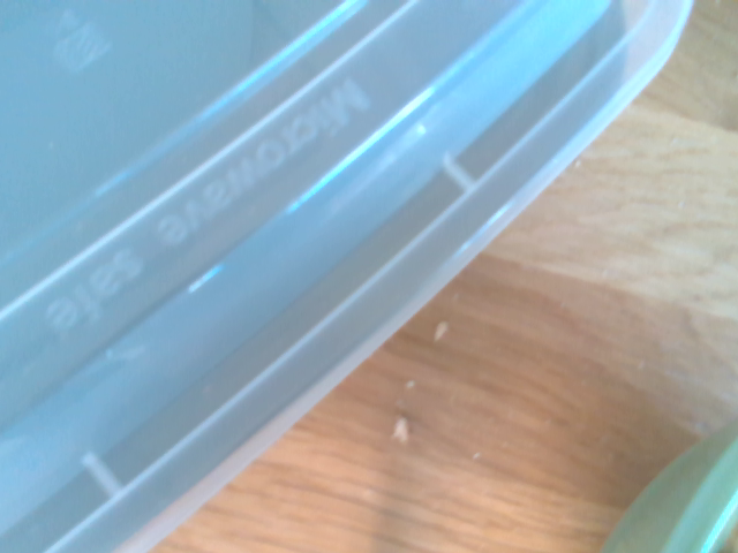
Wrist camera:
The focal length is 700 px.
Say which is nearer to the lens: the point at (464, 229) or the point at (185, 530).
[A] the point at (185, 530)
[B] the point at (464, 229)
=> [B] the point at (464, 229)
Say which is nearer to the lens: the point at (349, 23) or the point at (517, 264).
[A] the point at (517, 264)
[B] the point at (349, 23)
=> [B] the point at (349, 23)
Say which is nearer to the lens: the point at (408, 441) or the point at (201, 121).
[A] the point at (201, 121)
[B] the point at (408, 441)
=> [A] the point at (201, 121)
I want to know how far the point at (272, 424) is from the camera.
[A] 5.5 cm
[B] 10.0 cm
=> [B] 10.0 cm
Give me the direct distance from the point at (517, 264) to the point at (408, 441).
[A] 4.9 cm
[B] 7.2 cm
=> [A] 4.9 cm
